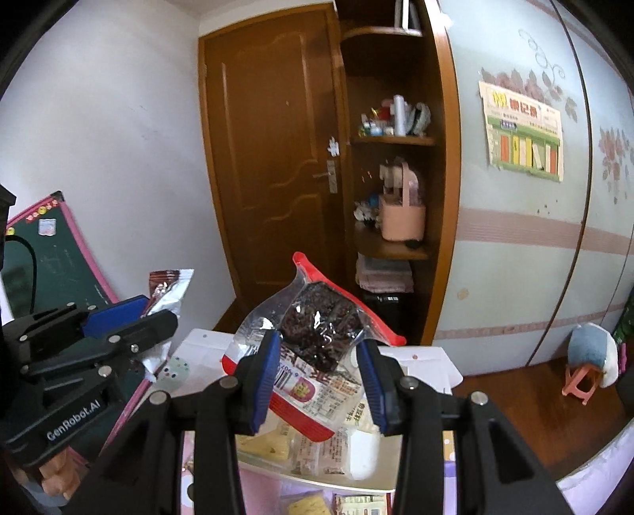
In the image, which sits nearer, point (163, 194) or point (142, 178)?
point (142, 178)

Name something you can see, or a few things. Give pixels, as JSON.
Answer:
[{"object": "clear bag", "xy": [313, 341]}]

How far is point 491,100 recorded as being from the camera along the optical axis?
0.476 meters

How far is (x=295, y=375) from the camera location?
0.359 ft

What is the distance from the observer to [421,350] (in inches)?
19.87

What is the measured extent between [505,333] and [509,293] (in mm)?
251

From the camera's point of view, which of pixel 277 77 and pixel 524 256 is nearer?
pixel 524 256

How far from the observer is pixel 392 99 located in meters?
1.010

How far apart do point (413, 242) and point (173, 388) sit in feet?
3.121

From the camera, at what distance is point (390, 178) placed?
84.4 cm

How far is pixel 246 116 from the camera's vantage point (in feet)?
3.933

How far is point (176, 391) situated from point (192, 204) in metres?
1.161

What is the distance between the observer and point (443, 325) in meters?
0.920

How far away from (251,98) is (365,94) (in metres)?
0.670

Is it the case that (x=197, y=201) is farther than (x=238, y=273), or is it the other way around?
(x=238, y=273)

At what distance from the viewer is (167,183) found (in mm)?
1037

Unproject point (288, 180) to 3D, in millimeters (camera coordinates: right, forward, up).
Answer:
(-176, 1369, 553)

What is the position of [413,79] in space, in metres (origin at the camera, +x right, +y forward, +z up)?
(0.396, 0.705, 0.799)
